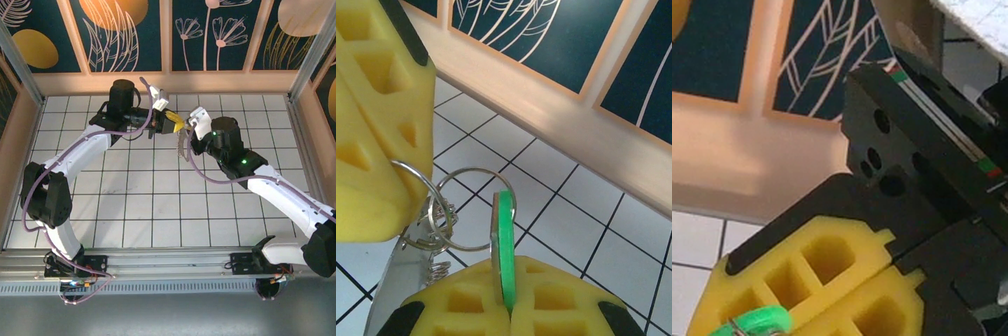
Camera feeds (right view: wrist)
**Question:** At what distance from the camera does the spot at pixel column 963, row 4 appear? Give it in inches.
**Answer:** 3.1 inches

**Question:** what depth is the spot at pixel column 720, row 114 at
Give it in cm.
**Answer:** 68.2 centimeters

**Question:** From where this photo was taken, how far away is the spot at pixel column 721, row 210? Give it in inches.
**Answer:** 29.2 inches

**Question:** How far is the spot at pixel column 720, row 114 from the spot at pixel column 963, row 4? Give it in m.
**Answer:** 0.627 meters

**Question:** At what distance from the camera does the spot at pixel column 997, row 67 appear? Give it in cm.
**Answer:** 8.4 centimeters

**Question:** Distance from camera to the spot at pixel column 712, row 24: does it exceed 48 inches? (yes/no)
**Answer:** no

